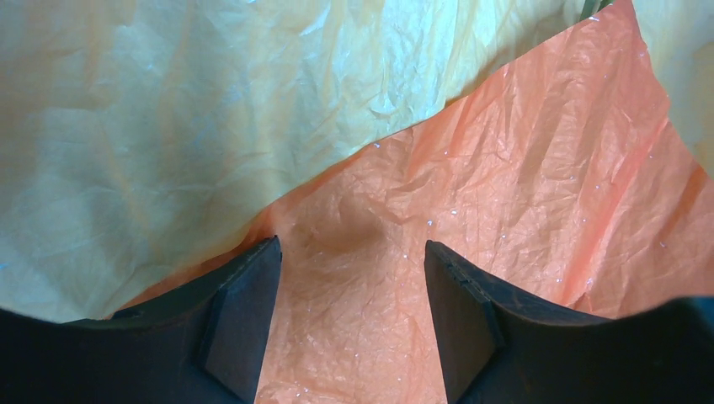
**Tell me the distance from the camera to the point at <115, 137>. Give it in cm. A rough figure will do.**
12 centimetres

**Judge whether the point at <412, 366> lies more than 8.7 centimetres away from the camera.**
yes

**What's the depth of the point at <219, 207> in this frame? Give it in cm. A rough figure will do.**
14 centimetres

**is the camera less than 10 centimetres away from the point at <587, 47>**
no

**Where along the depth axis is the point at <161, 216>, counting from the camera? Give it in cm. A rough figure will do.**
13 centimetres

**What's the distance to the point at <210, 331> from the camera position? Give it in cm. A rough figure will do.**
8 centimetres

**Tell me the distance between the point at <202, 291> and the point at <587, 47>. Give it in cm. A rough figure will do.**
24 centimetres

